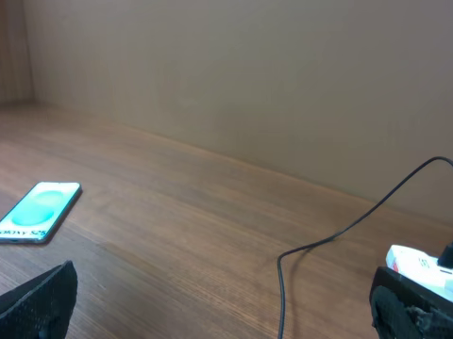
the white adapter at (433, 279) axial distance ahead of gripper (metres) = 0.126
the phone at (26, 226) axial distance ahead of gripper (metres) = 0.246
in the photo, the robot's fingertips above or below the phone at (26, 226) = below
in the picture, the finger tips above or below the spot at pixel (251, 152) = below
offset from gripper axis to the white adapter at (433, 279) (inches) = 7.0 to the right, 4.8 down
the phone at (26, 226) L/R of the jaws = left
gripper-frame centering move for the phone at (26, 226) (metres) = 0.252 to the left, 0.155 down
